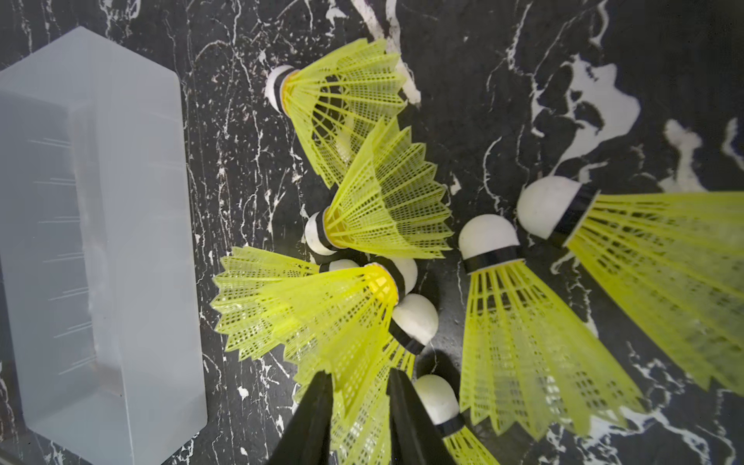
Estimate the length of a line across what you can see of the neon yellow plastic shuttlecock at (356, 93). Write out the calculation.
Actual span ≈ 6.6 cm
Opposite edges: (296, 133), (395, 69)
Span in the image = √((395 − 296)² + (133 − 69)²) = 118 px
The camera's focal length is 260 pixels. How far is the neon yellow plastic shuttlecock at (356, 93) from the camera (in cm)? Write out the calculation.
Distance from the camera = focal length × actual span ÷ span in the image = 260 × 6.6 ÷ 118 = 14.5 cm
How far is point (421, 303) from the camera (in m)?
0.139
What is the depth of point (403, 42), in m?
0.147
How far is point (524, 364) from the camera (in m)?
0.098
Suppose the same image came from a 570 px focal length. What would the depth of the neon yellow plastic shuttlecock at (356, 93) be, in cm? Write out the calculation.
Distance from the camera = focal length × actual span ÷ span in the image = 570 × 6.6 ÷ 118 = 31.9 cm
